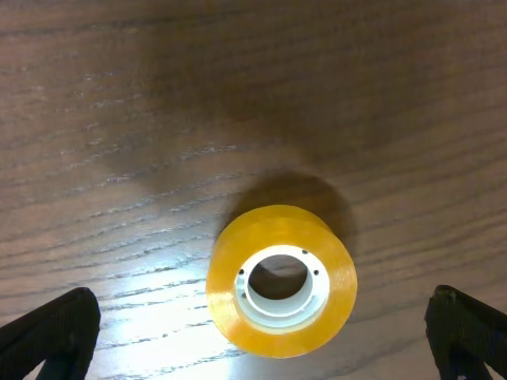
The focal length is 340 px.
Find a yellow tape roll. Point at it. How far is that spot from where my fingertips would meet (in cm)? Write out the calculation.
Where the fingertips would meet: at (257, 314), depth ≈ 9.5 cm
Yellow tape roll: at (278, 328), depth ≈ 13.0 cm
Ahead = object depth - fingertip depth = 13.0 - 9.5 = 3.5 cm
Right of the fingertips ≈ 0.8 cm
Down from the fingertips ≈ 1.9 cm
Straight-line distance = √(ahead² + right² + down²) = √(3.5² + 0.8² + 1.9²) = 4.1 cm
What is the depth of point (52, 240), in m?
0.137
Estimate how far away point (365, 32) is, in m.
0.126
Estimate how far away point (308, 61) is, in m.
0.127
